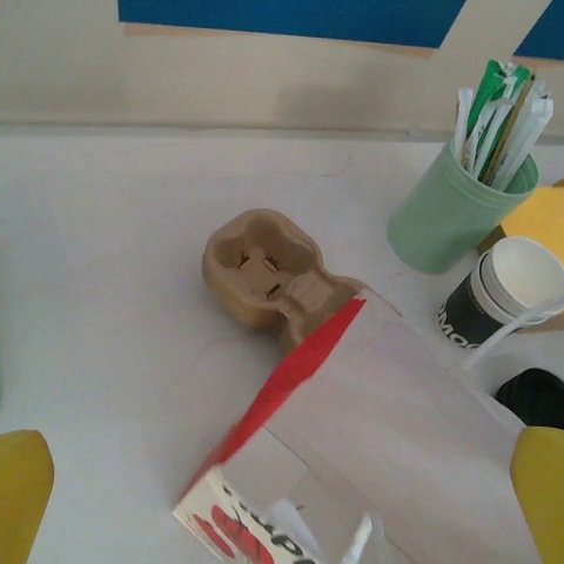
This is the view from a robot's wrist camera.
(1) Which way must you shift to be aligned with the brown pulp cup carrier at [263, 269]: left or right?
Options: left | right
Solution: left
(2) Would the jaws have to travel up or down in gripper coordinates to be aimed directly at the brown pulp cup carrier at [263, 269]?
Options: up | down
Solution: down
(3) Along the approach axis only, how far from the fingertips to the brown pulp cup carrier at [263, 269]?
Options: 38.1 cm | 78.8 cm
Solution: 38.1 cm
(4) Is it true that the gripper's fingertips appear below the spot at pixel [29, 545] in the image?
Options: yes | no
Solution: no
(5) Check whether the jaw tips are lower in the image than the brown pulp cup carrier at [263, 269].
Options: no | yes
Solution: yes
